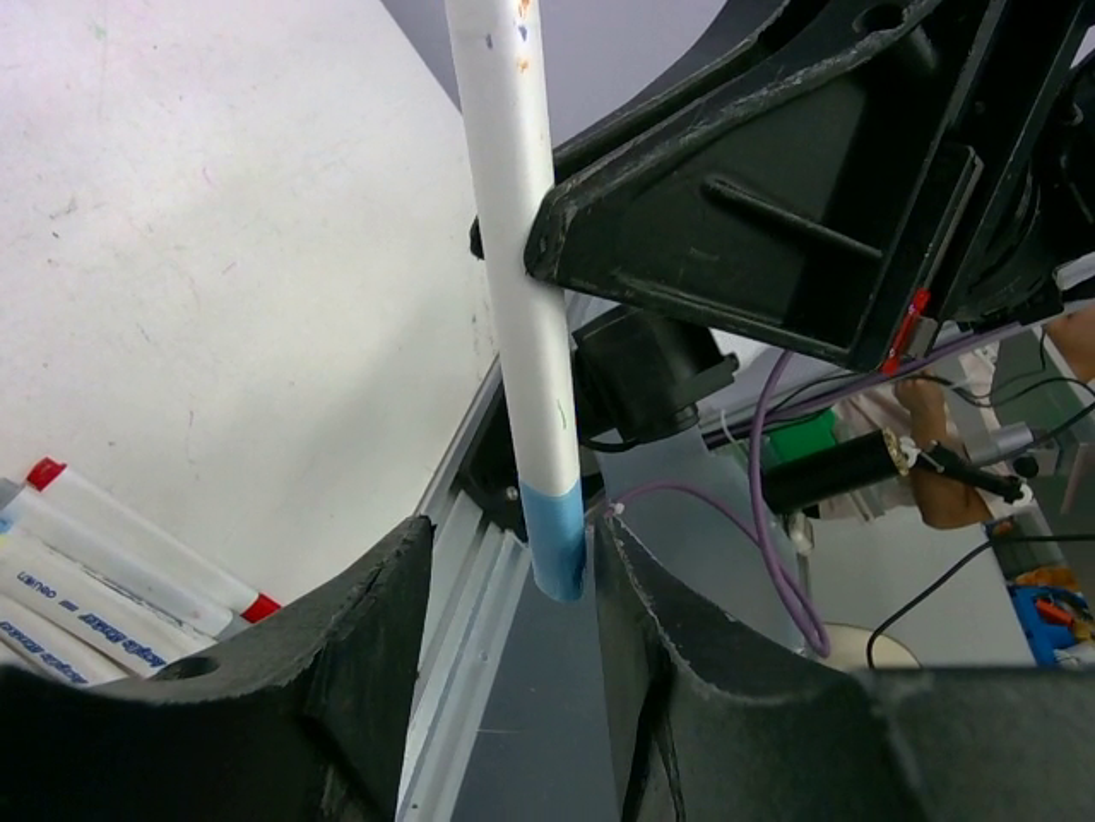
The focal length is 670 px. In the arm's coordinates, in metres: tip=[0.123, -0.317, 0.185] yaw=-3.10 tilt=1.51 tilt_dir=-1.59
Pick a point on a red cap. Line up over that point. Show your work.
Red cap: pixel (47, 470)
Going straight down, the gripper lands at: (150, 674)
Offset right in the picture ≈ -0.059 m
Offset up in the picture ≈ 0.055 m
Picture right, in the arm's axes = (cos(yaw), sin(yaw)) = (cos(-3.10), sin(-3.10)) = (-0.999, -0.042)
Picture up, in the arm's axes = (-sin(yaw), cos(yaw)) = (0.042, -0.999)
Move = offset right * picture right + offset up * picture up = -0.059 * (-0.999, -0.042) + 0.055 * (0.042, -0.999) = (0.061, -0.052) m
New position = tip + move = (0.123, -0.317) + (0.061, -0.052) = (0.184, -0.369) m
Length of the move = sqrt(0.061^2 + (-0.052)^2) = 0.080 m
Lined up to begin with (within 0.02 m)? 0.080 >= 0.02, so no
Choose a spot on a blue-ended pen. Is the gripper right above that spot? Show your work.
Blue-ended pen: pixel (491, 33)
Going straight down, the gripper lands at: (150, 674)
Offset right in the picture ≈ -0.072 m, ignoring height (the point only appears right of the landing spot because of the viewpoint)
Offset up in the picture ≈ 0.025 m
Picture right, in the arm's axes = (cos(yaw), sin(yaw)) = (cos(-3.10), sin(-3.10)) = (-0.999, -0.042)
Picture up, in the arm's axes = (-sin(yaw), cos(yaw)) = (0.042, -0.999)
Move = offset right * picture right + offset up * picture up = -0.072 * (-0.999, -0.042) + 0.025 * (0.042, -0.999) = (0.073, -0.022) m
New position = tip + move = (0.123, -0.317) + (0.073, -0.022) = (0.196, -0.339) m
Length of the move = sqrt(0.073^2 + (-0.022)^2) = 0.076 m
Lined up (within 0.02 m)? 0.076 >= 0.02, so no
